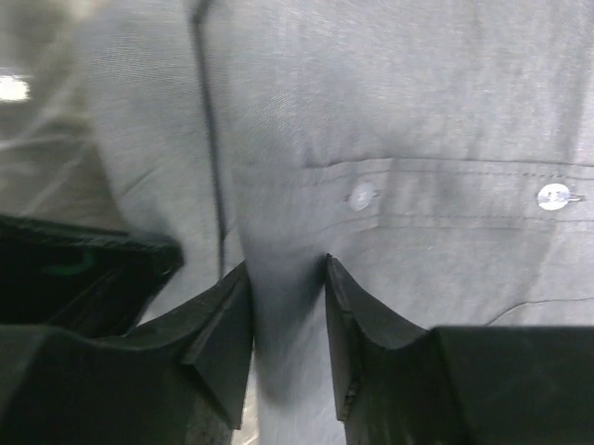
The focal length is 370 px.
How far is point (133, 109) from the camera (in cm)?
14.7
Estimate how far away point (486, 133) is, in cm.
15.0
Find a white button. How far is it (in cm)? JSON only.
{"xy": [362, 197], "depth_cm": 15.4}
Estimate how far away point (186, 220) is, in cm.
16.2
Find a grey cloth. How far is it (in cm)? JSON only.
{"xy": [455, 106], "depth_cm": 14.8}
